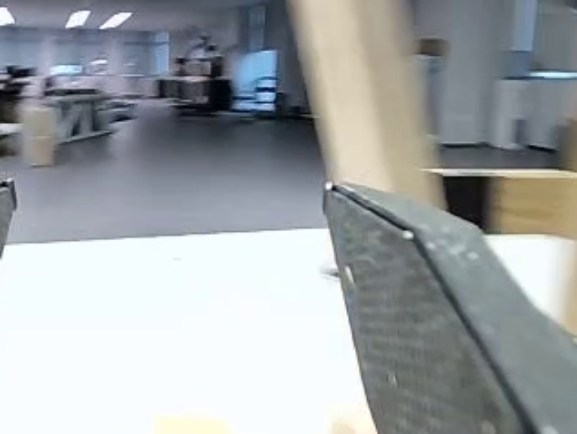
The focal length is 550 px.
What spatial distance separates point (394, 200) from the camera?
81 millimetres

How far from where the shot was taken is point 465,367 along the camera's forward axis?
66 millimetres

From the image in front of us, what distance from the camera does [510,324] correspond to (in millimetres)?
65

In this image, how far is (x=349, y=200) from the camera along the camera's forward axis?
88mm

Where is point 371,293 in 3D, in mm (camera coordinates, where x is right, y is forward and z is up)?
(11, 84, -11)

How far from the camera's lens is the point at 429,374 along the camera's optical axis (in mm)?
73

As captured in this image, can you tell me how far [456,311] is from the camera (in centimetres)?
6.7

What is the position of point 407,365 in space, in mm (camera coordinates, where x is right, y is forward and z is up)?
(15, 77, -19)

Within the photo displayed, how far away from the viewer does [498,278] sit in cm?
7.0

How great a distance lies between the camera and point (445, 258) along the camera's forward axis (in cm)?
6.9

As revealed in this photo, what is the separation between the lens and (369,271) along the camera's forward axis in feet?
0.28
